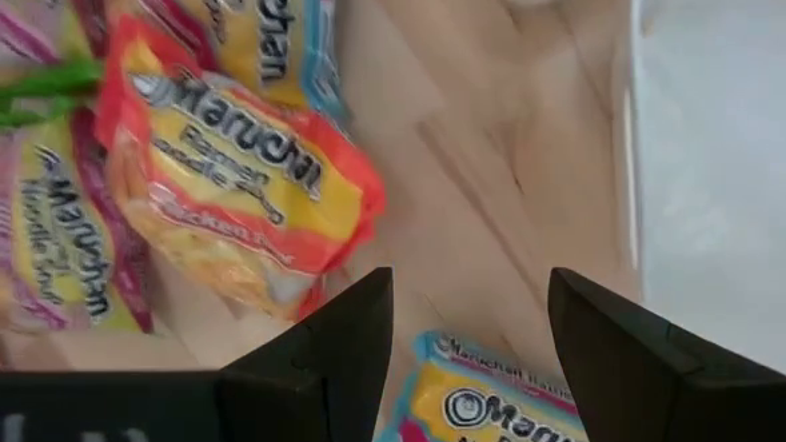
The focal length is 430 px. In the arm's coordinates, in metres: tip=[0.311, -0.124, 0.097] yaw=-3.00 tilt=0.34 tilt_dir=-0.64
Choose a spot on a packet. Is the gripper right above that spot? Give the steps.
Packet: at (247, 190)
Where the gripper would land: (504, 229)
Offset right in the image: about -0.100 m
Offset up in the image: about 0.021 m
Image right, in the arm's axes = (cos(yaw), sin(yaw)) = (cos(-3.00), sin(-3.00)) = (-0.990, -0.141)
Image up, in the arm's axes = (-sin(yaw), cos(yaw)) = (0.141, -0.990)
Move = offset right * image right + offset up * image up = -0.100 * (-0.990, -0.141) + 0.021 * (0.141, -0.990) = (0.102, -0.007) m
New position = tip + move = (0.311, -0.124) + (0.102, -0.007) = (0.413, -0.131) m
Distance to move = sqrt(0.102^2 + (-0.007)^2) = 0.102 m
Lined up (within 0.02 m)? 0.102 >= 0.02, so no
